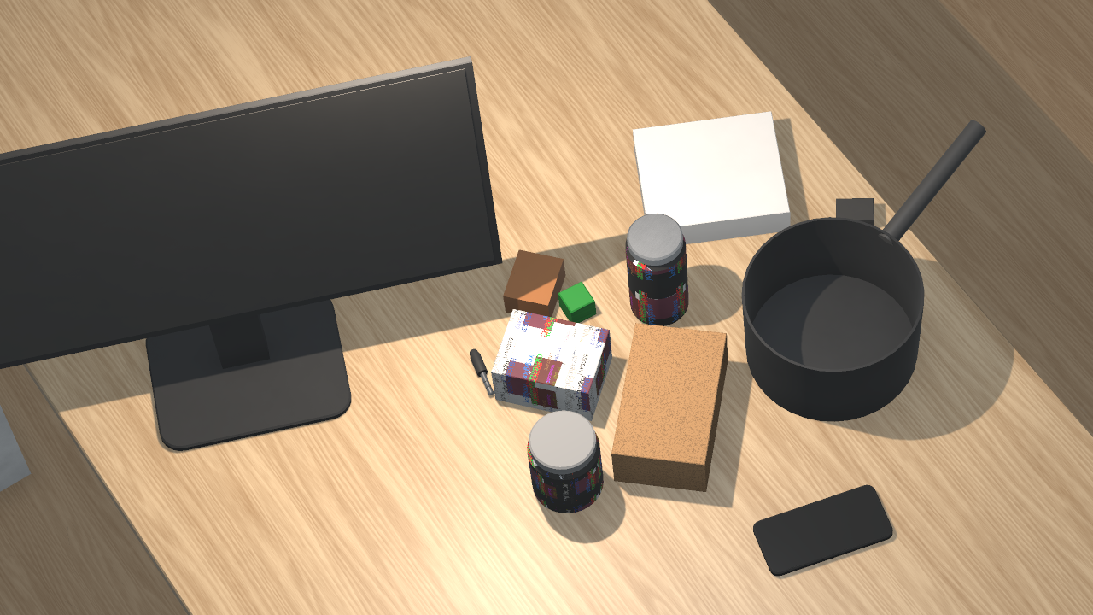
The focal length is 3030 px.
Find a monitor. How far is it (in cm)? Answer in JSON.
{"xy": [244, 241], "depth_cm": 322.9}
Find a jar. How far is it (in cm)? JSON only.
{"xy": [565, 462], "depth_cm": 325.2}
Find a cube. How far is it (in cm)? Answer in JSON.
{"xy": [576, 303], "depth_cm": 344.0}
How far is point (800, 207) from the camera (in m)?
3.524
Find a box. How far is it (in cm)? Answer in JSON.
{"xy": [714, 176], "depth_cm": 350.6}
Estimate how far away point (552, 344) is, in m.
3.377
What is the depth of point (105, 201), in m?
3.118
